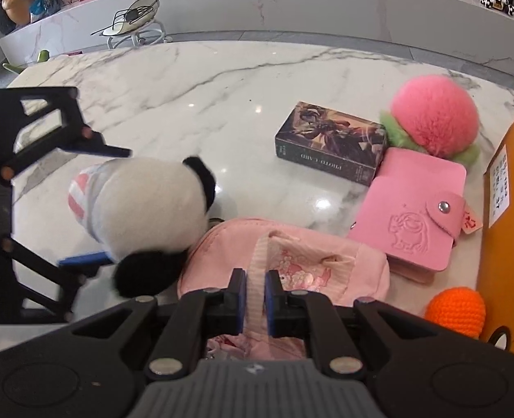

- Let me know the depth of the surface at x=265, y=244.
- Around 154 mm.
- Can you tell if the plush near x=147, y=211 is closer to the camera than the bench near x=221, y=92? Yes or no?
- Yes.
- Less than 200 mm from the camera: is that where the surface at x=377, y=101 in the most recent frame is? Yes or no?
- No.
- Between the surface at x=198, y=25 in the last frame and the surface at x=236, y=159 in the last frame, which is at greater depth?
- The surface at x=198, y=25 in the last frame.
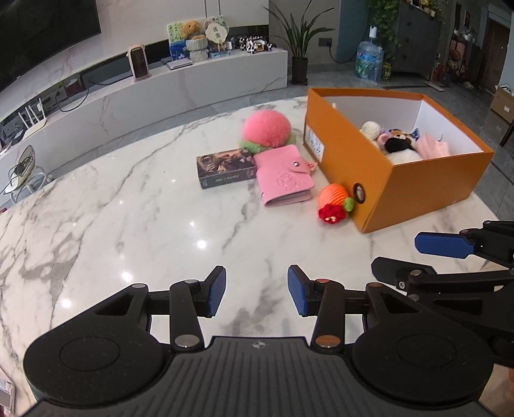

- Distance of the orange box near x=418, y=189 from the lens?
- Around 257 mm.
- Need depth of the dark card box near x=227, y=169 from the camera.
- Around 355 mm.
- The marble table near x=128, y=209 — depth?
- Around 341 mm.
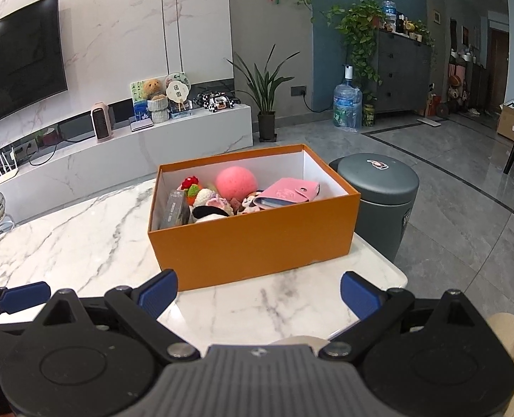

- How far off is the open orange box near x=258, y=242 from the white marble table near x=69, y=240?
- Around 441 mm.
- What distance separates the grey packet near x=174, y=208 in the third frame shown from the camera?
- Around 392 mm.
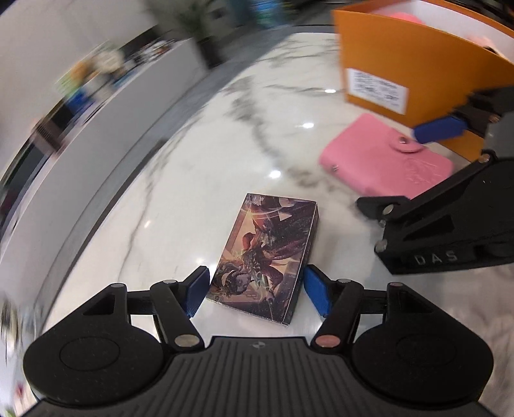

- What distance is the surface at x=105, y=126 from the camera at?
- Around 994 mm.
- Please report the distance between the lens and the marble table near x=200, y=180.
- Around 247 mm.
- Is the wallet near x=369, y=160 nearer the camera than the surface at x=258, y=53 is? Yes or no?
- Yes.
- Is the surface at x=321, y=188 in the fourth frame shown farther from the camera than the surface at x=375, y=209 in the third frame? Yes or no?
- No.
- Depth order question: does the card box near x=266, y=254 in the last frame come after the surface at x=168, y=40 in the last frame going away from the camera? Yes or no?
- No.
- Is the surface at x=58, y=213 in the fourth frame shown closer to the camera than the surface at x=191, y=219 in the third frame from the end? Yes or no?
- No.
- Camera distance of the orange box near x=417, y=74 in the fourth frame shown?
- Around 145 mm.
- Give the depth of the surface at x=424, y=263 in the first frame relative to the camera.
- Around 176 mm.
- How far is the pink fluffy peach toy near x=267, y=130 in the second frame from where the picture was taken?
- Around 366 mm.
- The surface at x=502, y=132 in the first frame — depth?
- Around 270 mm.
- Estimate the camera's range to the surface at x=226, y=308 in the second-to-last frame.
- Around 351 mm.
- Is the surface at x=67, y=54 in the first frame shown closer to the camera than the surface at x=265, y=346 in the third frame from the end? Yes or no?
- No.
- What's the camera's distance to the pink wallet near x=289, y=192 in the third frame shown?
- Around 407 mm.
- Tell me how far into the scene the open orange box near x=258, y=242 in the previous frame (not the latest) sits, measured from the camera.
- Around 357 mm.
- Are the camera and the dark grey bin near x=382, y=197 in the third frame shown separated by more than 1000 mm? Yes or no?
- No.
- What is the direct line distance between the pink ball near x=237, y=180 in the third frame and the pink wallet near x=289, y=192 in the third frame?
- Around 116 mm.
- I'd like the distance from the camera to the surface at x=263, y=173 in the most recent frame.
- Around 225 mm.
